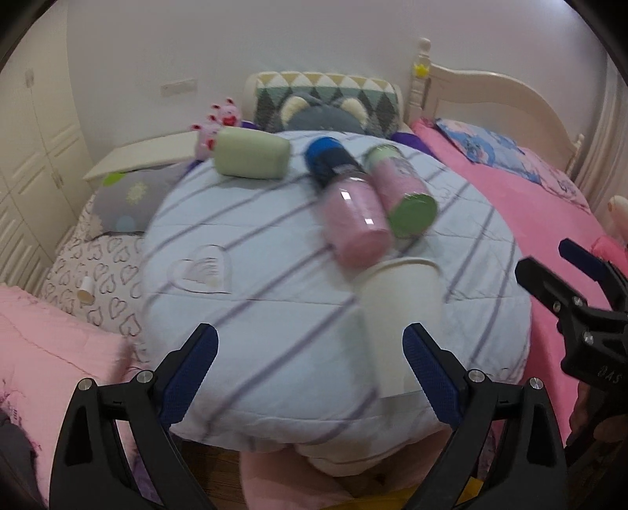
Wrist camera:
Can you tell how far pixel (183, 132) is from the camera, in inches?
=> Pixel (183, 132) has a depth from the camera of 46.4 in.
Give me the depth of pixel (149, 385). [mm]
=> Measured from the camera, pixel (149, 385) is 61 mm away.
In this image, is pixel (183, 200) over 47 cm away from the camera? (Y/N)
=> N.
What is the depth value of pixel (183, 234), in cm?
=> From the lens, pixel (183, 234) is about 25.8 cm away.
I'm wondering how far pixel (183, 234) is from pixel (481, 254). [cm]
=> The Euclidean distance from pixel (481, 254) to pixel (183, 234) measures 37.0 cm.
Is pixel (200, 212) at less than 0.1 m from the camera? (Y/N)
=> N.
